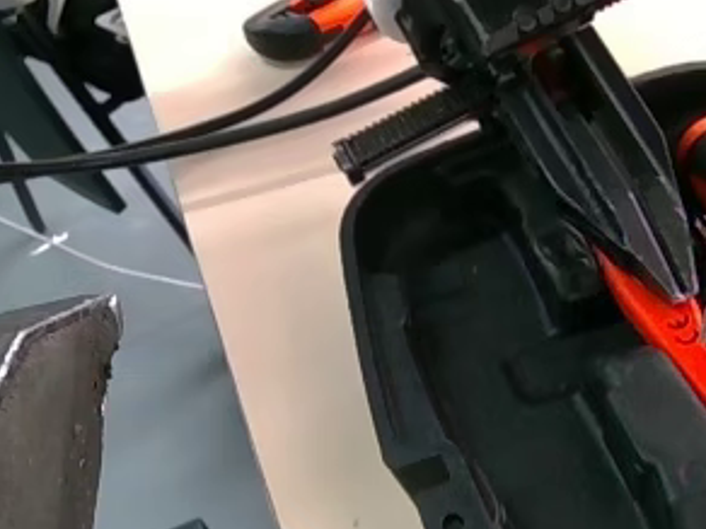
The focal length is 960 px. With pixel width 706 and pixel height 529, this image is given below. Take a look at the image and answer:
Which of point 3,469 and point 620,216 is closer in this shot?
point 3,469

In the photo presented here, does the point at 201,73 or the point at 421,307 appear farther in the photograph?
the point at 201,73

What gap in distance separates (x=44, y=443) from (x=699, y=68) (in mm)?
252

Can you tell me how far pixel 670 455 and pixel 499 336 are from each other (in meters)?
0.064

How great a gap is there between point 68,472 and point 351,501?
172mm

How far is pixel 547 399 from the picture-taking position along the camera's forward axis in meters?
0.246

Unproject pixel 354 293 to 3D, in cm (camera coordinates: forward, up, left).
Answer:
(25.8, -0.8, -0.1)

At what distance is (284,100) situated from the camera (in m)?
0.379

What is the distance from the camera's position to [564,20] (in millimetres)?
226

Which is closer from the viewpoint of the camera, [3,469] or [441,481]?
[3,469]

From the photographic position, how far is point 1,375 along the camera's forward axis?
7.2cm

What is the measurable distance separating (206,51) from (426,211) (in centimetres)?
17.2

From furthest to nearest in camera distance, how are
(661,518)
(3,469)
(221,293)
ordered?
(221,293) > (661,518) > (3,469)

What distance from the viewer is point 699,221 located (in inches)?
10.22

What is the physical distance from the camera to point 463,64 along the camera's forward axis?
0.813ft

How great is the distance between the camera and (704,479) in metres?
0.205

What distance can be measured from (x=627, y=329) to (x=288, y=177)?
5.54 inches

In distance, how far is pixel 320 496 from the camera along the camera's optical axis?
252 millimetres

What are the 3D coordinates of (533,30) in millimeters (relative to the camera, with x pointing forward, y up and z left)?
(226, 55, -42)

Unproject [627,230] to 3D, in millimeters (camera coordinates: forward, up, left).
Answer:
(238, 9, -68)

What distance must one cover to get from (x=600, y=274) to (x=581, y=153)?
1.29 inches

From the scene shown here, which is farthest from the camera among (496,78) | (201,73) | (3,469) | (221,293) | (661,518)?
(201,73)

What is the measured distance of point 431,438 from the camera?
22.5 cm
